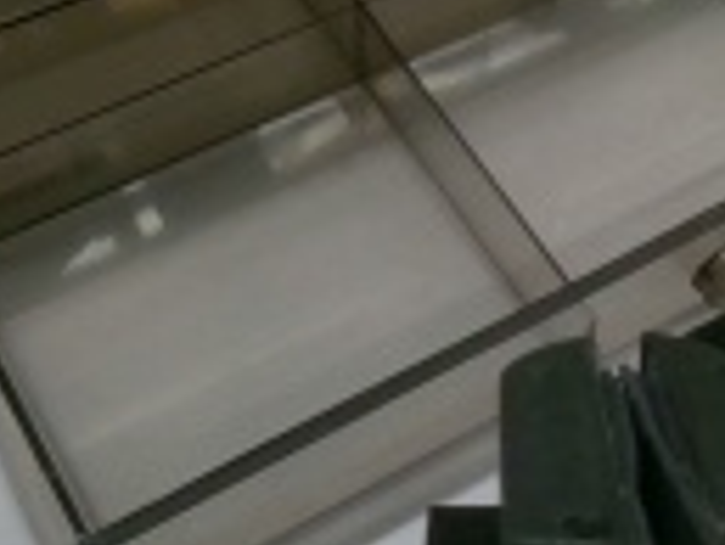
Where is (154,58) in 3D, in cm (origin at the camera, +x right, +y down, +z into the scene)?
(-3.0, -3.1, 18.9)

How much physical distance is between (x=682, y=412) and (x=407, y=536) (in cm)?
9.3

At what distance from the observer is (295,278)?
19.5cm

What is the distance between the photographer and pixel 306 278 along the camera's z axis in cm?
19.5

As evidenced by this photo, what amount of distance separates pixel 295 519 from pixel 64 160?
0.068 meters

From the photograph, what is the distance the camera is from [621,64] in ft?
0.714

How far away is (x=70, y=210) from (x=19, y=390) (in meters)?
0.033

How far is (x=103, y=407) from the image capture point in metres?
0.184

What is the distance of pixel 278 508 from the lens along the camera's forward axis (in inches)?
6.30

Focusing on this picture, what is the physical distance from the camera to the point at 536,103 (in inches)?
8.39

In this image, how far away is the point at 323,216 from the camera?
20.2 cm

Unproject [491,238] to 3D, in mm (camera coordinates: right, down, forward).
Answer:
(20, -5, 190)

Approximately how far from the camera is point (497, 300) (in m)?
0.191

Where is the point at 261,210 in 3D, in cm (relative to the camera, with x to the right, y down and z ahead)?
(-1.6, -1.0, 20.2)

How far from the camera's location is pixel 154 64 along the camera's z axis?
19.0 cm
